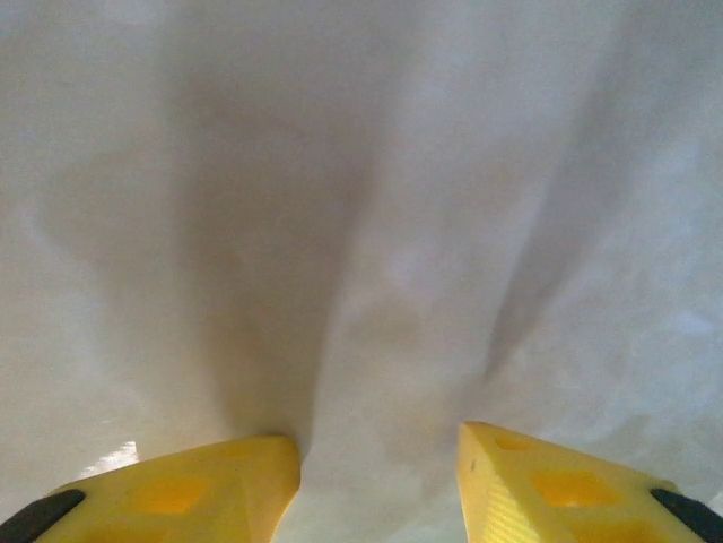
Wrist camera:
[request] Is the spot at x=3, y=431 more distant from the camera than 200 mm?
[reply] No
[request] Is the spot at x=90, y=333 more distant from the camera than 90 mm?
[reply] No
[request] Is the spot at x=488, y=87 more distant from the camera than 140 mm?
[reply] No
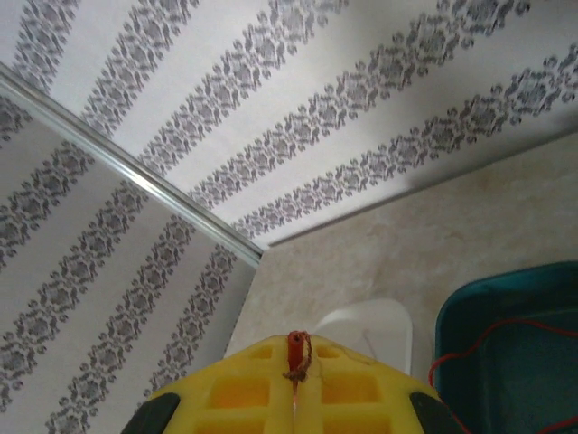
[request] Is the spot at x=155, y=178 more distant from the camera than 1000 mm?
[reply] No
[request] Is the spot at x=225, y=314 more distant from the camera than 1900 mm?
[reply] No
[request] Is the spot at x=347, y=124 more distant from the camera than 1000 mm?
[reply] No
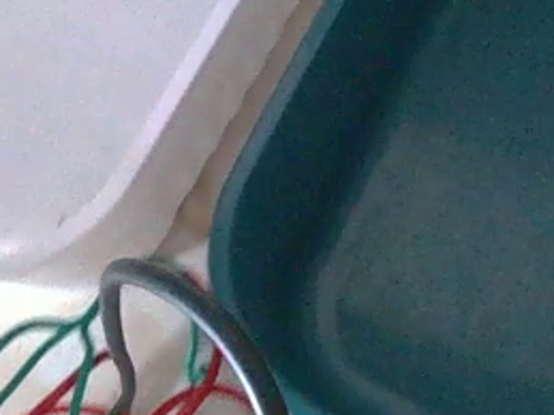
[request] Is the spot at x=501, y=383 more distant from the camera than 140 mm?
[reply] Yes
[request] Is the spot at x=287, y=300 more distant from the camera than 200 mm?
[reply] Yes
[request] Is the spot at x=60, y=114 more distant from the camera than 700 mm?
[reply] No
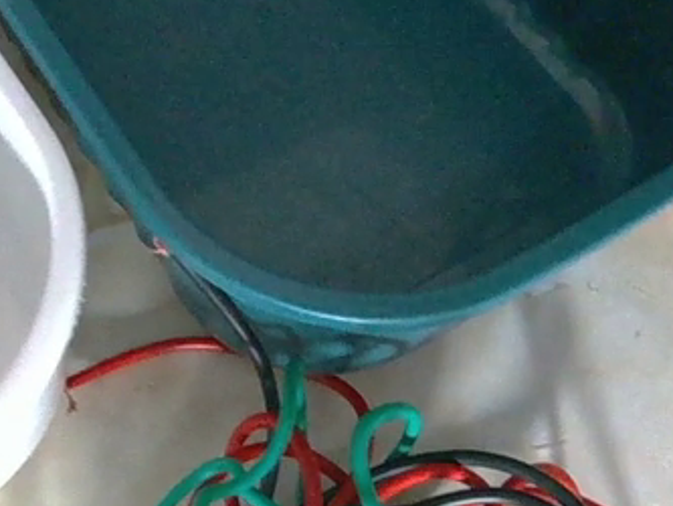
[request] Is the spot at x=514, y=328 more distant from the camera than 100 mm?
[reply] Yes
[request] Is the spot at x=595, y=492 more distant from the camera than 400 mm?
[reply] No
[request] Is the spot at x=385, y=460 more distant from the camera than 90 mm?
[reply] Yes
